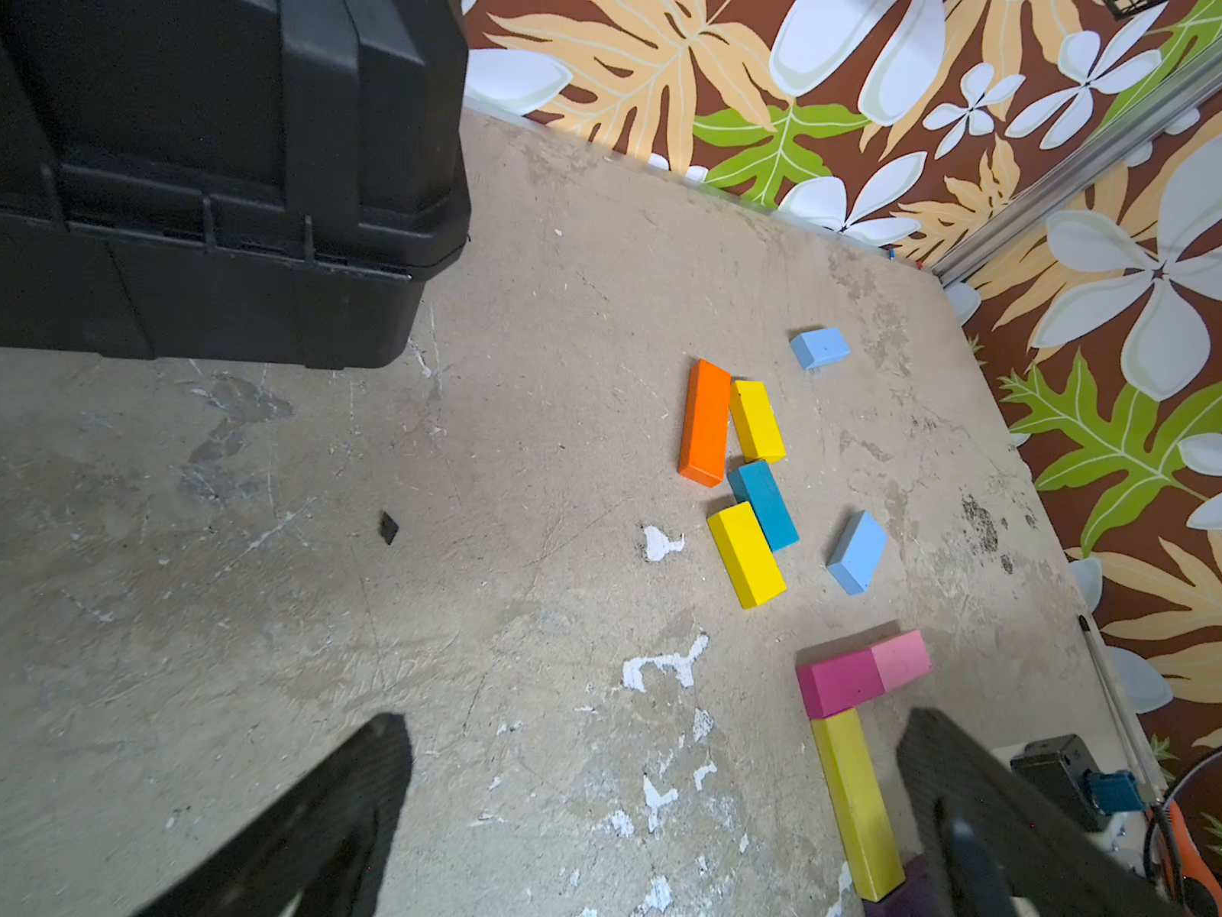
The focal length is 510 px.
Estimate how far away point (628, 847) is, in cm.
24.6
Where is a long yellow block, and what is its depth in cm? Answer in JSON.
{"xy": [870, 848], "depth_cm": 29.8}
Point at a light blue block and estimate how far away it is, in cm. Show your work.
Location: (864, 539)
Edge pixels: (843, 588), (873, 518)
Size in the image = sqrt((873 - 843)^2 + (588 - 518)^2) = 76 px
Physical size ≈ 6.2 cm
Distance from the camera = focal length * physical size / size in the image = 510 * 6.2 / 76 = 41.6 cm
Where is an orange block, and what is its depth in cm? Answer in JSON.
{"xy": [706, 406], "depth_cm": 36.9}
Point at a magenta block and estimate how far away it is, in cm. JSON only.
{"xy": [839, 682], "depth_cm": 33.1}
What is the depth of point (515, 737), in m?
0.24
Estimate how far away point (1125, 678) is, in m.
0.60
